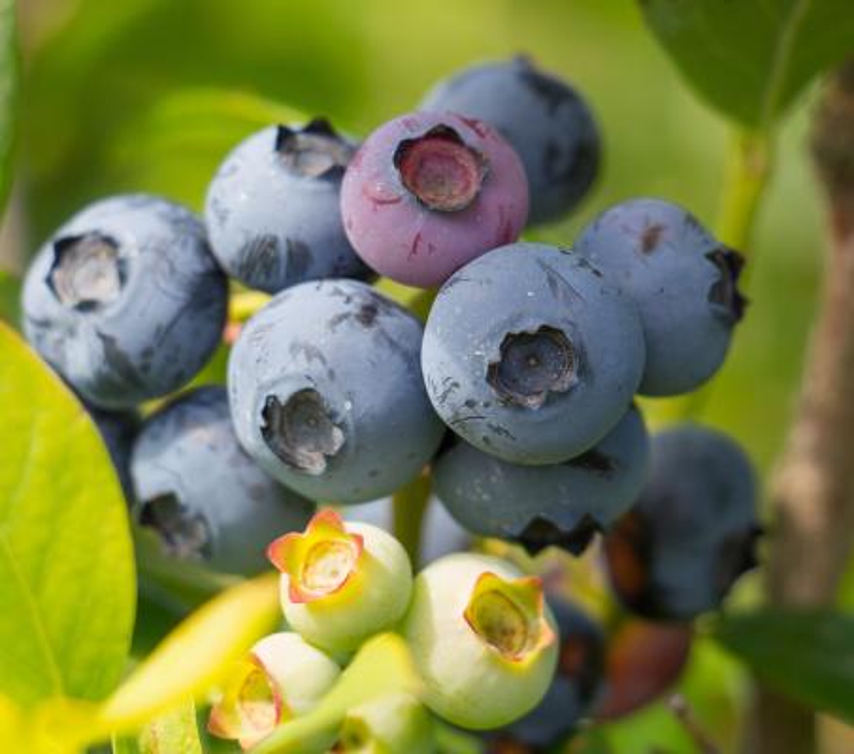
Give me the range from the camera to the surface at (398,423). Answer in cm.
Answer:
About 16.7 cm.
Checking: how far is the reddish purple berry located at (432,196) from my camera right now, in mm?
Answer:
About 169 mm.
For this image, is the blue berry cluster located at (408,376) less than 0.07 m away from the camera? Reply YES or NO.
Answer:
NO.
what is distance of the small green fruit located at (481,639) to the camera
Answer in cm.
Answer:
About 16.0 cm.
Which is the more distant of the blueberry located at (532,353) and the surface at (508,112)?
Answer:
The surface at (508,112).
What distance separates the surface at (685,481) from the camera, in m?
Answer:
About 0.209 m.
